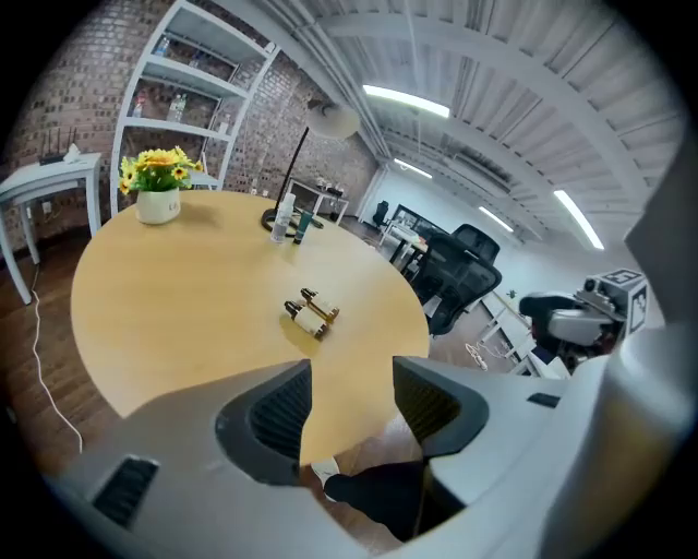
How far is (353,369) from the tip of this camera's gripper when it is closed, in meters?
0.159

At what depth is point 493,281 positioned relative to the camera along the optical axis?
2.802ft

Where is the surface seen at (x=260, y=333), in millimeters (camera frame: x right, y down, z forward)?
(-135, 86, 214)

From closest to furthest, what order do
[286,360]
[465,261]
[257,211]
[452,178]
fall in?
[286,360] → [257,211] → [465,261] → [452,178]

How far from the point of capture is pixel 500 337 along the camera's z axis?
10.073 feet

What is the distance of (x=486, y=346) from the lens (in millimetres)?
2361

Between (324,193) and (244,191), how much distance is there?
132.1 cm

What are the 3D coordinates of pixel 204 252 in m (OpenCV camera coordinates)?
(-0.313, -0.047, 0.276)

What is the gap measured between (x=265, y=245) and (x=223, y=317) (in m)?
0.262

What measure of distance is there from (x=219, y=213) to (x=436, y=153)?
476.9 centimetres

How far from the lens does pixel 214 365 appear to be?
146 millimetres

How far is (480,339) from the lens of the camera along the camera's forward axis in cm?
249.2

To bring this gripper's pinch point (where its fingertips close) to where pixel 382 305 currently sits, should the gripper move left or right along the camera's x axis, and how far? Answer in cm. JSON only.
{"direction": "right", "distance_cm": 7.3}

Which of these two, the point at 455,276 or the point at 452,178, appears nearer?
the point at 455,276

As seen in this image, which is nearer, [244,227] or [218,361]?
[218,361]

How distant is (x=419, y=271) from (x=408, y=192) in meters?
4.770

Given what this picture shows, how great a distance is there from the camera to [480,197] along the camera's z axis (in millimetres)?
4021

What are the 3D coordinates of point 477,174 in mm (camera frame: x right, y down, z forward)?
(2768, -2241, 2784)

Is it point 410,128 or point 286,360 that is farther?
point 410,128

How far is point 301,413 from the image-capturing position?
0.085 meters

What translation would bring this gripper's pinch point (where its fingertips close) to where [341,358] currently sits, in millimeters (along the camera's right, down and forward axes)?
(-25, 80, 134)

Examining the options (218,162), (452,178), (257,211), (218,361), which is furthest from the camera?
(452,178)

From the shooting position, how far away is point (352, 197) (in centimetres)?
556.3

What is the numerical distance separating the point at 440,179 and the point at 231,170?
5.429m

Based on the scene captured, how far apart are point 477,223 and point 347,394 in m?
5.857

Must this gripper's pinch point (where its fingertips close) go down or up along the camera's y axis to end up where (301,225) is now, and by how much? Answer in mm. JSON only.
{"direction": "up", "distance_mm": 205}

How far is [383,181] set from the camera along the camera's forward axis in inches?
201.65
